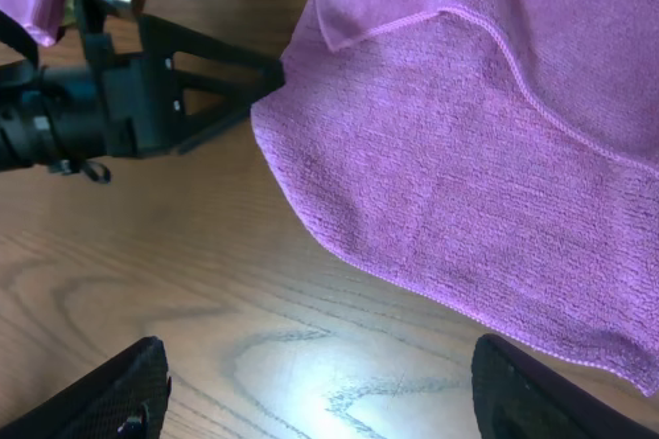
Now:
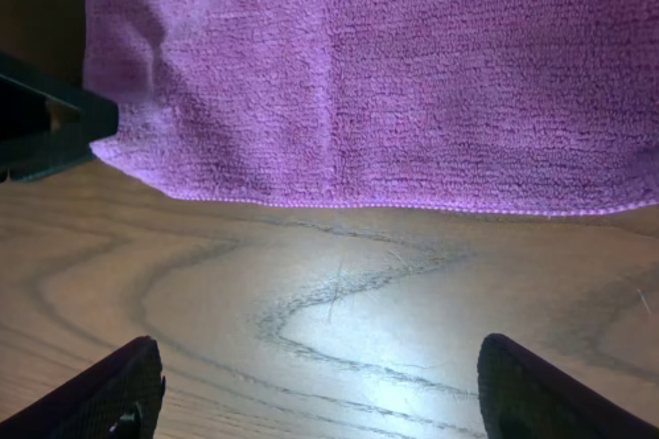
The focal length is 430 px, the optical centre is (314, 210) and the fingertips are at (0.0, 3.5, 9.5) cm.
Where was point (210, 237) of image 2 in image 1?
[308, 324]
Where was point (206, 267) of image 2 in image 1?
[297, 345]
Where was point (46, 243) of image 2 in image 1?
[162, 295]
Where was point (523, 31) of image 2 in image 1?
[560, 228]
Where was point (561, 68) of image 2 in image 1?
[575, 261]
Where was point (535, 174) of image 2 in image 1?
[536, 319]
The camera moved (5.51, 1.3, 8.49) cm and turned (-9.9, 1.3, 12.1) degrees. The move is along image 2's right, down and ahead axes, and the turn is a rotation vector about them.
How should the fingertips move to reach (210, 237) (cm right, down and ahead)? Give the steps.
In image 1: (308, 324)
Lens distortion: small
With the camera's turn undone = (308, 324) rotated by (9.9, -1.3, -12.1) degrees = (314, 248)
Disparity in x = 314 - 210 = 104 px
Pixels from centre = 314 - 314 = 0 px
Depth = (focal length * move right - pixels from centre * move ahead) / disparity = (430 * 5.51 - 0 * 8.49) / 104 = (2369.3 - 0) / 104 = 2369.3 / 104 = 22.8 cm
Right of the camera = (x - centre x) * depth / focal length = (210 - 314) * 22.8 / 430 = -5.5 cm
Down from the camera = (y - centre y) * depth / focal length = (237 - 210) * 22.8 / 430 = 1.4 cm
From the fingertips = (right, down, depth) - fingertips = (-5.5, 1.4, 22.8) - (0.0, 3.5, 9.5) = (-5.5, -2.1, 13.3) cm
Would closing now pinch that exact spot? no
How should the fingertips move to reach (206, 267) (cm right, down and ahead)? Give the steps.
In image 1: (297, 345)
Lens distortion: small
With the camera's turn undone = (297, 345) rotated by (9.9, -1.3, -12.1) degrees = (308, 269)
Disparity in x = 308 - 206 = 102 px
Pixels from centre = 308 - 314 = -6 px
Depth = (focal length * move right - pixels from centre * move ahead) / disparity = (430 * 5.51 - (-6) * 8.49) / 102 = (2369.3 - (-50.94)) / 102 = 2420.24 / 102 = 23.7 cm
Right of the camera = (x - centre x) * depth / focal length = (206 - 314) * 23.7 / 430 = -6.0 cm
Down from the camera = (y - centre y) * depth / focal length = (267 - 210) * 23.7 / 430 = 3.1 cm
From the fingertips = (right, down, depth) - fingertips = (-6.0, 3.1, 23.7) - (0.0, 3.5, 9.5) = (-6.0, -0.4, 14.2) cm
Would closing now pinch that exact spot? no
